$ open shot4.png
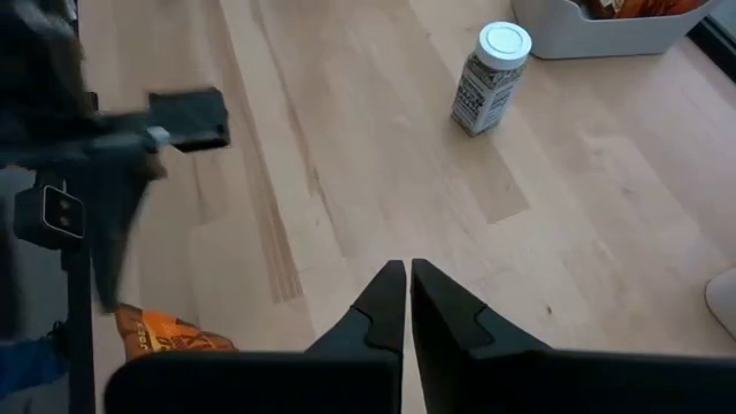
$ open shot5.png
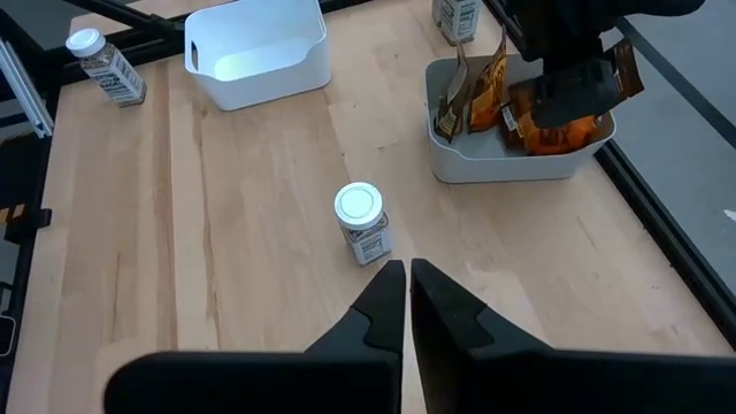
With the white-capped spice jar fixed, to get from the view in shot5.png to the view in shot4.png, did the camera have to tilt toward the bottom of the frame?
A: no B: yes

B

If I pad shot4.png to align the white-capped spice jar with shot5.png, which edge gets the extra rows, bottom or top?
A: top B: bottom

A

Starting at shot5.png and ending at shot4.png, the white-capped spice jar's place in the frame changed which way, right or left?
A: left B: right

B

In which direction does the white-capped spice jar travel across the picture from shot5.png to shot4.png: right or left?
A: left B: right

B

